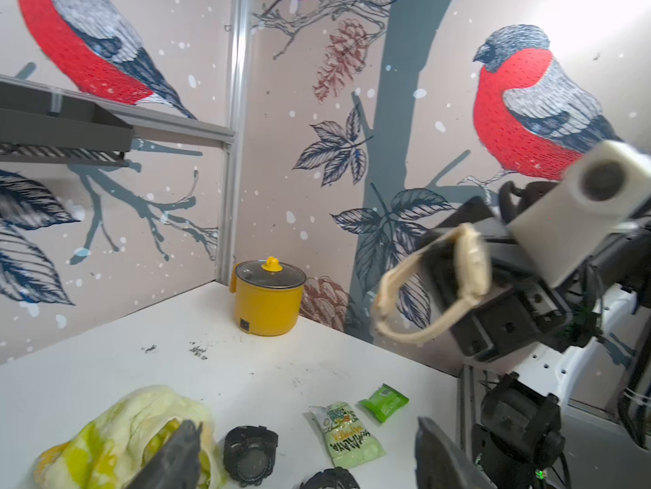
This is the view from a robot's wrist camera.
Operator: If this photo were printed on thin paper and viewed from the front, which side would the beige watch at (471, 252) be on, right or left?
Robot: right
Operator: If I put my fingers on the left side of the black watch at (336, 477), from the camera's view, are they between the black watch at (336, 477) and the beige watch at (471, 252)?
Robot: no
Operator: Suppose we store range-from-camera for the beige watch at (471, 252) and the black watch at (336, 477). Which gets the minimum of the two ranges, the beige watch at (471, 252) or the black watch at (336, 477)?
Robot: the beige watch
